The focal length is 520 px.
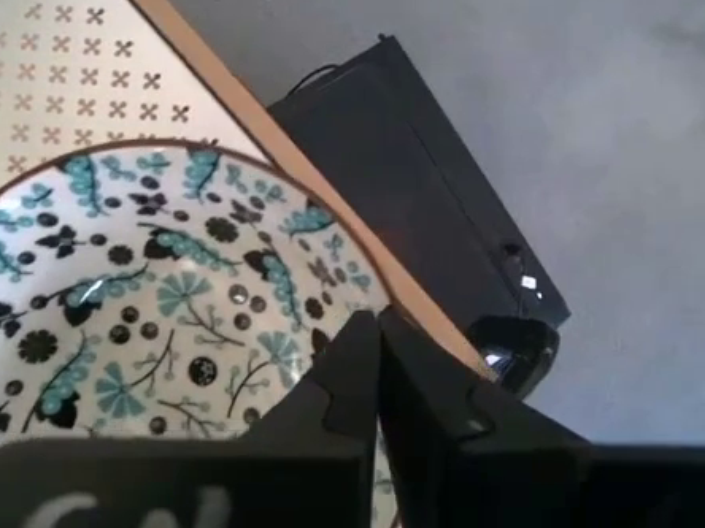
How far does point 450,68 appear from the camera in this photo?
3.860 feet

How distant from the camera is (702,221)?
1221 millimetres

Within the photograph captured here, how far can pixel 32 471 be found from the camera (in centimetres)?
3.2

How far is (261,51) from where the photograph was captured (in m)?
1.105

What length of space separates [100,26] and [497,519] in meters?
0.225

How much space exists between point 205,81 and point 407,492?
182mm

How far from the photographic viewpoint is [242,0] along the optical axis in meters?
1.112

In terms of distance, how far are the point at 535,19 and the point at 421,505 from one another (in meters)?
1.379

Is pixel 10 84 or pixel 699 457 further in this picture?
pixel 10 84

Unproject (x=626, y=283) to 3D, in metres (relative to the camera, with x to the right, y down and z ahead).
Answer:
(0.599, 0.042, 1.164)

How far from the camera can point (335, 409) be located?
0.065 metres

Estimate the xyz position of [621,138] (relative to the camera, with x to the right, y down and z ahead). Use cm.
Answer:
(61.8, -29.0, 121.9)

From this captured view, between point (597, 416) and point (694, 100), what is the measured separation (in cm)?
79.2

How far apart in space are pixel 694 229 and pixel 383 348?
1.365 metres

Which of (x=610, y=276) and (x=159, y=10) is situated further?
(x=610, y=276)

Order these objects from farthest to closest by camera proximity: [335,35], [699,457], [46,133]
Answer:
[335,35]
[46,133]
[699,457]

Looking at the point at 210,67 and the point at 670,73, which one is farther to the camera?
the point at 670,73

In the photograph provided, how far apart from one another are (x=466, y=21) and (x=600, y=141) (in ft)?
1.368

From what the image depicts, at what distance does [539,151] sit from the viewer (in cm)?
117.9

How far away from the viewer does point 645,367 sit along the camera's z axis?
1143 mm

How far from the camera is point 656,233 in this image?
3.920 ft

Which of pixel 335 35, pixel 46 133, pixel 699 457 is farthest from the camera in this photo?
pixel 335 35

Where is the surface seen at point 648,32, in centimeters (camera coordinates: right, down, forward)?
(71.8, -56.4, 128.5)
